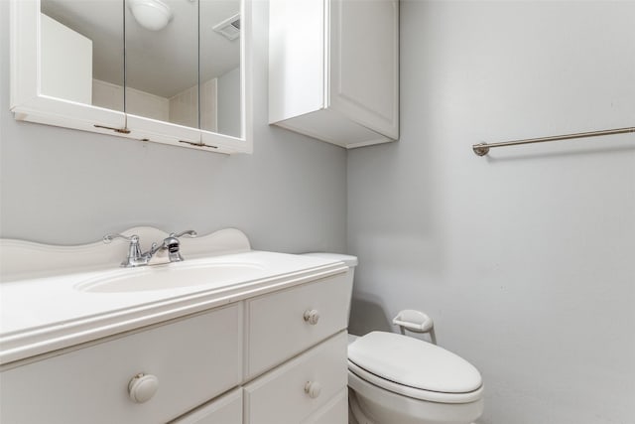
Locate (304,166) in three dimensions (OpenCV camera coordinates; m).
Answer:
(-0.06, -0.22, 1.41)

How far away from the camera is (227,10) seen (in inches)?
40.6

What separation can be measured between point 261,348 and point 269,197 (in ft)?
2.35

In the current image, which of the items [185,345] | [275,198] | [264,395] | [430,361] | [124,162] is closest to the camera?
[185,345]

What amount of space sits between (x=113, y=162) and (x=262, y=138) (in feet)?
1.81

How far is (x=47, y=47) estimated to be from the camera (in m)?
0.68

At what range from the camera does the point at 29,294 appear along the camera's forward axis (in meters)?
0.52

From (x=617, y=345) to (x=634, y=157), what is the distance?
66cm

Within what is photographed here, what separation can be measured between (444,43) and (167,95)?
1245 millimetres

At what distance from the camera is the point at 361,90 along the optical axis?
4.03 feet

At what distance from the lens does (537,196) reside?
3.84ft

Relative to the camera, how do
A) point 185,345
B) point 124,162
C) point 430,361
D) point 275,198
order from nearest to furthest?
1. point 185,345
2. point 124,162
3. point 430,361
4. point 275,198

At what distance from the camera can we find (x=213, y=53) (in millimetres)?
1022

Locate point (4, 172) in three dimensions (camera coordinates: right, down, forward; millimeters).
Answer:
(-696, -88, 652)

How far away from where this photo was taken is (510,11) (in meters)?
1.24

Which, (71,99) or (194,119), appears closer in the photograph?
(71,99)

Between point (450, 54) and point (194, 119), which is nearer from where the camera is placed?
point (194, 119)

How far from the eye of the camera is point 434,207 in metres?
1.41

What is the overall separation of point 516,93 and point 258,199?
1.15 m

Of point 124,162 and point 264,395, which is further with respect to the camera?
point 124,162

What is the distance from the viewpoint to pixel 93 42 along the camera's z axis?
2.54 feet

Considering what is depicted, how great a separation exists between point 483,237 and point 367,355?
2.34 ft

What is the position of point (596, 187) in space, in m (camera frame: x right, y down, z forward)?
(1.02, -0.09, 1.07)
